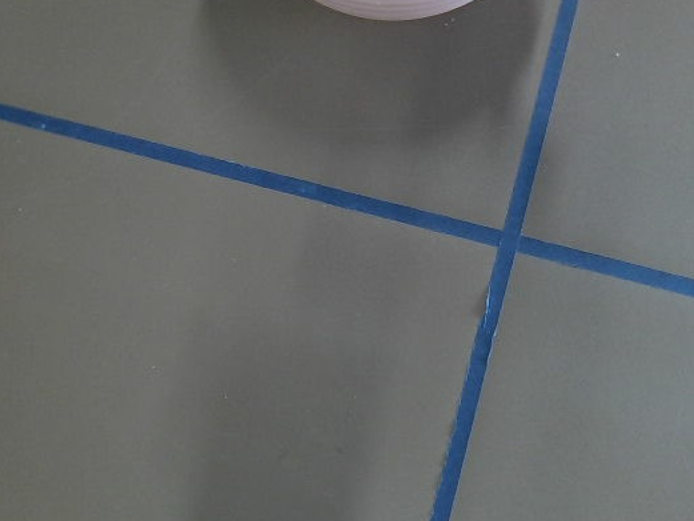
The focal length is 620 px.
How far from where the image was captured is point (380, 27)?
377mm

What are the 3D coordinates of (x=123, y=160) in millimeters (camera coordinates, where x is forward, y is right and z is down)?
(375, -135, -60)

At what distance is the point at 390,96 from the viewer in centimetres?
37.0

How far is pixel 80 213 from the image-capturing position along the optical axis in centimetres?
37.2

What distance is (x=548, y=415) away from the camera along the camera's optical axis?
34.0 cm

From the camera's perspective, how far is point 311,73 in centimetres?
37.5

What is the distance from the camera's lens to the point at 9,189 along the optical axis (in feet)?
1.24

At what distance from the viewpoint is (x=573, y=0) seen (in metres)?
0.37

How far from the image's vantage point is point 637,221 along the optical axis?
1.153 feet

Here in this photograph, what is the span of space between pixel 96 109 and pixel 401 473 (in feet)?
0.93

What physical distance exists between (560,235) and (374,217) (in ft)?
0.35

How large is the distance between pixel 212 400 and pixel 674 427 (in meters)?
0.26

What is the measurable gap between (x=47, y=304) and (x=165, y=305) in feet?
0.23

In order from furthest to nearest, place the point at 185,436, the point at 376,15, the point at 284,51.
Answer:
the point at 284,51 → the point at 185,436 → the point at 376,15

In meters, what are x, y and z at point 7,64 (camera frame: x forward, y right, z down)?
(0.388, -0.212, -0.122)

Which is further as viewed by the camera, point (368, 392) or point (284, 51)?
point (284, 51)

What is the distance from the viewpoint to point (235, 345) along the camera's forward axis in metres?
0.36

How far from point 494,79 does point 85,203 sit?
0.26 metres

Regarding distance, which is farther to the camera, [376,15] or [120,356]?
[120,356]

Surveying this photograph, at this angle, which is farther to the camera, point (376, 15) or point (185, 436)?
point (185, 436)

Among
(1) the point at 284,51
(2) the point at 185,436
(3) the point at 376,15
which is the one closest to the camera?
(3) the point at 376,15

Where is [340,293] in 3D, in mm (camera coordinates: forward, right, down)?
(356, -4, 19)

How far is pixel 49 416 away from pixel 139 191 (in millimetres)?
140
